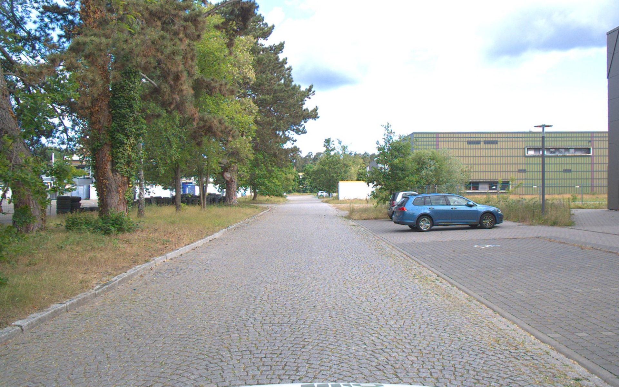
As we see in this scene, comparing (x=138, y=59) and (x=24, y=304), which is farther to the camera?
(x=138, y=59)

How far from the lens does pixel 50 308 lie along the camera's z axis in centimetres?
700

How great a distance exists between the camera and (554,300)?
7856 millimetres

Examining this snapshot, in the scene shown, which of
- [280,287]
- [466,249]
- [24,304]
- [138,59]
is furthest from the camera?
[466,249]

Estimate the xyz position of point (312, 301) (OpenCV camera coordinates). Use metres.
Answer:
(-0.03, 1.53, 7.55)

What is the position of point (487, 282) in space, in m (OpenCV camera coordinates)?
(3.18, 1.62, 9.60)

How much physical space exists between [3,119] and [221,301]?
33.9 ft

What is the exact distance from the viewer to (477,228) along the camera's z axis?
70.6 feet

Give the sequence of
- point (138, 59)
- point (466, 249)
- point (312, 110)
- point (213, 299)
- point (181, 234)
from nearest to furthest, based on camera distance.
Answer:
point (213, 299)
point (138, 59)
point (466, 249)
point (181, 234)
point (312, 110)

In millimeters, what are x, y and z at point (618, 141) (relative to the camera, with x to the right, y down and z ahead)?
(17179, -2619, 29403)

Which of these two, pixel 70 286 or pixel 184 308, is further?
pixel 70 286

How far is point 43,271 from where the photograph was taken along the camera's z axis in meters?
9.63

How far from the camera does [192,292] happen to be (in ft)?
27.2

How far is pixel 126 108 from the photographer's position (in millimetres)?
15366

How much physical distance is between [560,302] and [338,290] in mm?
3300

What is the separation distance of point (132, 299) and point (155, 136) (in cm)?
1832

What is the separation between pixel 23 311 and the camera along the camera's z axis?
256 inches

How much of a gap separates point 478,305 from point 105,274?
6557 millimetres

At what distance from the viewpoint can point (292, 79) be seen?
36.0 meters

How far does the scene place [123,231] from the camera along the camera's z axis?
49.4ft

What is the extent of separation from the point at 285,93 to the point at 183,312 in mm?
29749

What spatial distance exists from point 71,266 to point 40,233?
213 inches

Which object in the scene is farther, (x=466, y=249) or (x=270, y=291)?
(x=466, y=249)
